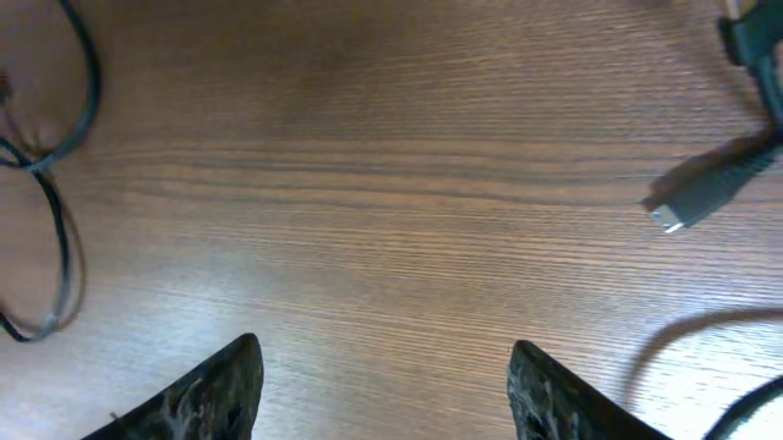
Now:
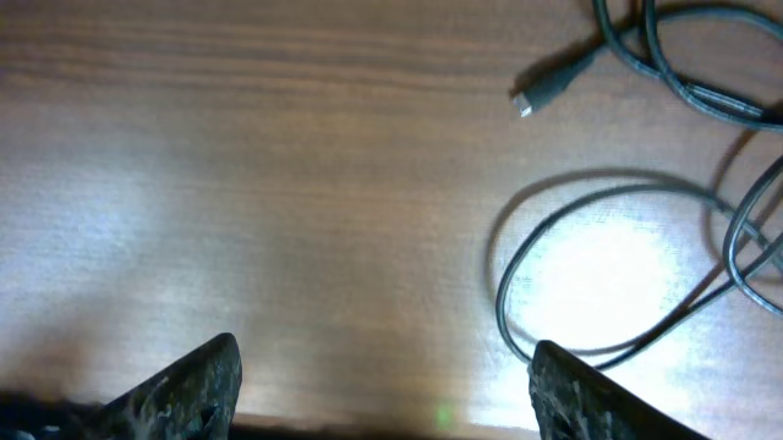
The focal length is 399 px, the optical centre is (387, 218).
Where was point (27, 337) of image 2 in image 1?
out of view
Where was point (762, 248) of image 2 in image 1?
out of view
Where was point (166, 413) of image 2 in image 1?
on the gripper
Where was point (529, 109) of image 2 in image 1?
[676, 225]
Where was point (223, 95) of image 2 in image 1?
[302, 210]
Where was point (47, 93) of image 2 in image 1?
[149, 209]
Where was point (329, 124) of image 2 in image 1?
[413, 241]
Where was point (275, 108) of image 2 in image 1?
[355, 223]
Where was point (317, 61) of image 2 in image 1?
[402, 173]
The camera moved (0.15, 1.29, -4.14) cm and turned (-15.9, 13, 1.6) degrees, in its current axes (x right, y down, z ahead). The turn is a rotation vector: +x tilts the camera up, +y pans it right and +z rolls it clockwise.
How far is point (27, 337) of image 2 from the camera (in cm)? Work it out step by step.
Same point in image 1: out of view, so can't triangulate
Estimated depth ~ 37.1 cm
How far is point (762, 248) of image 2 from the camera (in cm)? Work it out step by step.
Same point in image 1: out of view, so can't triangulate
Estimated depth ~ 24.7 cm
